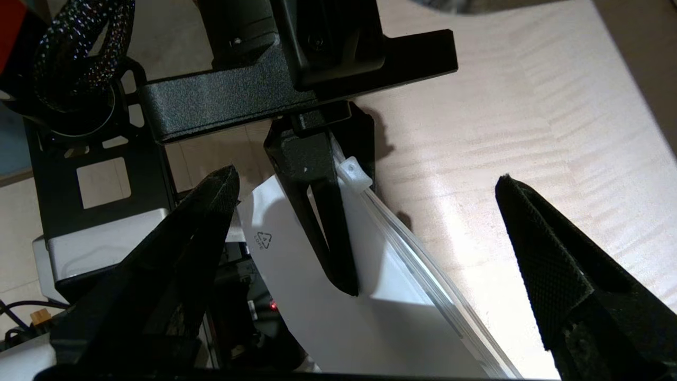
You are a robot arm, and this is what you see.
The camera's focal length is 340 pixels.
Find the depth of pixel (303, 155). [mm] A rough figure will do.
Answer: 140 mm.
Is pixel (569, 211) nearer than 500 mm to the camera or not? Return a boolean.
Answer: True
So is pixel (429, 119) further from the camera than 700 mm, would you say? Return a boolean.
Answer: False
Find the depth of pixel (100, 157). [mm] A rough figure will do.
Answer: 458 mm.
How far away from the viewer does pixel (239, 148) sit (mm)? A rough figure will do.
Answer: 1149 mm.
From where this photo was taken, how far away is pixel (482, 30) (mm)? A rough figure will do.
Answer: 280 mm.
